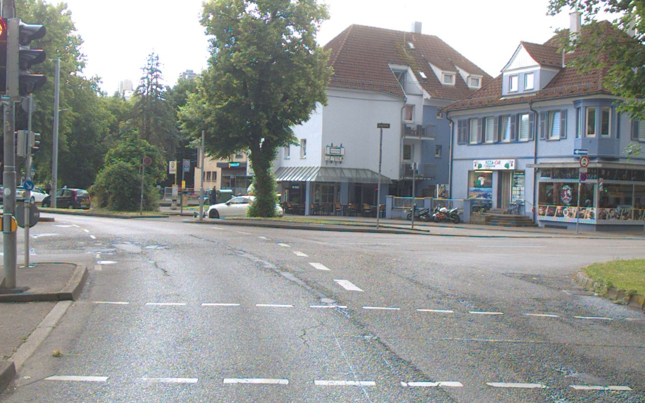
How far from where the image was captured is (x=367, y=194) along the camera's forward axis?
66.4 metres

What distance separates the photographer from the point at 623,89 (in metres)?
15.1

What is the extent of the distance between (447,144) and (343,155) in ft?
31.2

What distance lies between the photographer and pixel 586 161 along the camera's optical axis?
41640 mm

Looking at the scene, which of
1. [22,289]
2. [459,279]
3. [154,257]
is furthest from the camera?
[154,257]

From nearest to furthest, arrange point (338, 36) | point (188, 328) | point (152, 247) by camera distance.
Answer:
1. point (188, 328)
2. point (152, 247)
3. point (338, 36)

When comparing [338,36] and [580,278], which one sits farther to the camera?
[338,36]

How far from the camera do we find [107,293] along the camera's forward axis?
11032 mm

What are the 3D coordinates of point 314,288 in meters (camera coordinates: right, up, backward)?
(-0.13, -1.28, -12.23)

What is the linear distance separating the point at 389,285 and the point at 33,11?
66349 millimetres

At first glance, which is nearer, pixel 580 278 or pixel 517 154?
pixel 580 278

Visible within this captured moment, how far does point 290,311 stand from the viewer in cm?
978

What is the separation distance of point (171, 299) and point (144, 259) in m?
6.43

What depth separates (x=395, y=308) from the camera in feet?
33.9

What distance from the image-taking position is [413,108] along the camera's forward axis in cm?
6066

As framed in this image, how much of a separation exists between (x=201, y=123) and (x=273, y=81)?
4293mm

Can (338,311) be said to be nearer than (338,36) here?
Yes

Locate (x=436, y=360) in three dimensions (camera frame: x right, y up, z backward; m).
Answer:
(1.03, -1.37, -7.22)

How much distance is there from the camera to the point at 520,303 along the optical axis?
11.5 meters

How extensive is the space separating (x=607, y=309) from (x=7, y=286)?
26.9ft

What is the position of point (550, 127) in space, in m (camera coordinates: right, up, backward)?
(13.50, 4.20, -47.06)

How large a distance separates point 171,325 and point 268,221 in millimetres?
27282

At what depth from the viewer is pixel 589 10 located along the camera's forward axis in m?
16.5
